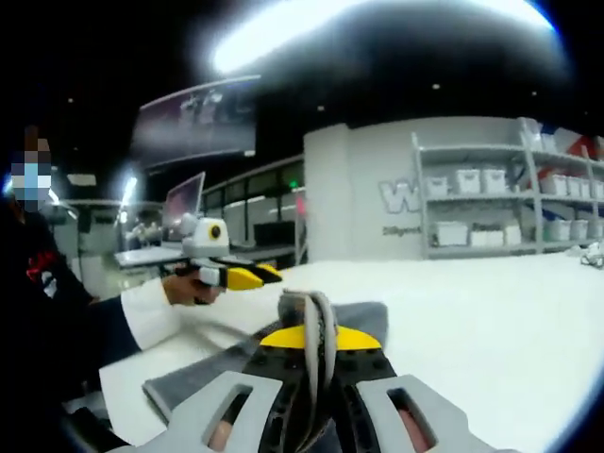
distance camera to the point at (245, 168) (cm) = 458
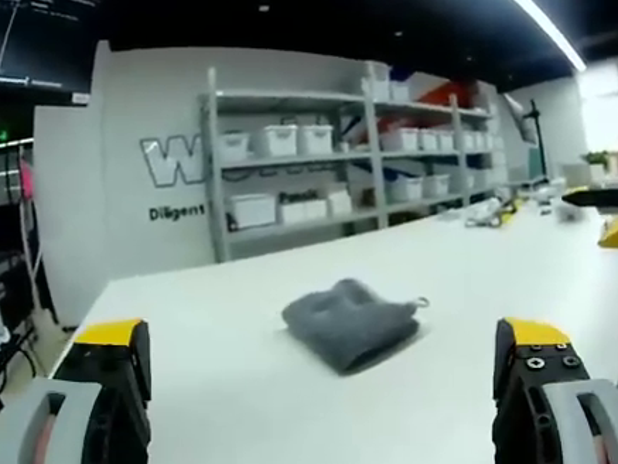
distance camera to the point at (499, 101) (cm) = 471
